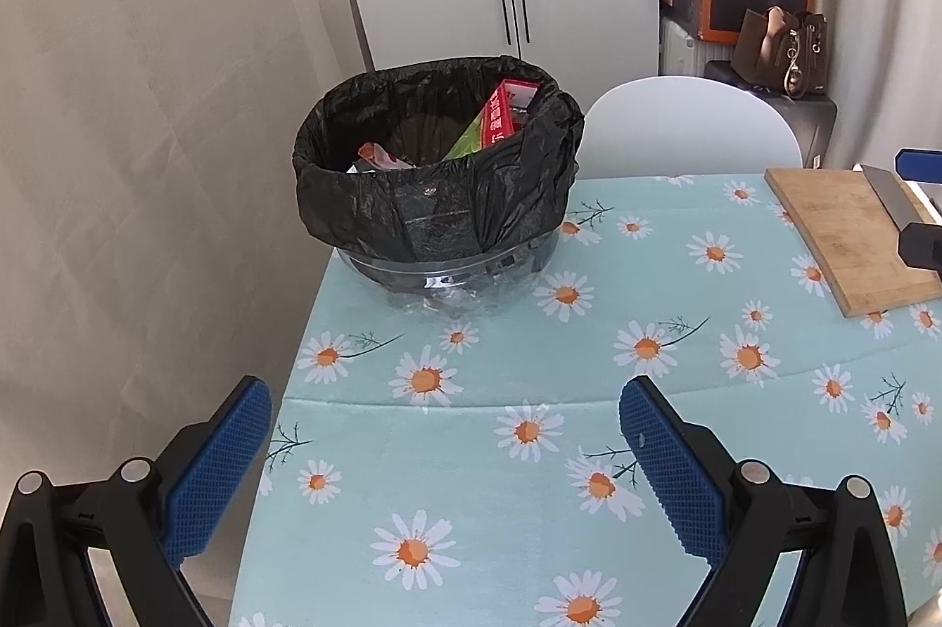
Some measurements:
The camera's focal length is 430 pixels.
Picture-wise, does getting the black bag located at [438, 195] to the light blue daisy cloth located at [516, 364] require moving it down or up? down
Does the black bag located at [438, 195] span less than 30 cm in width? yes
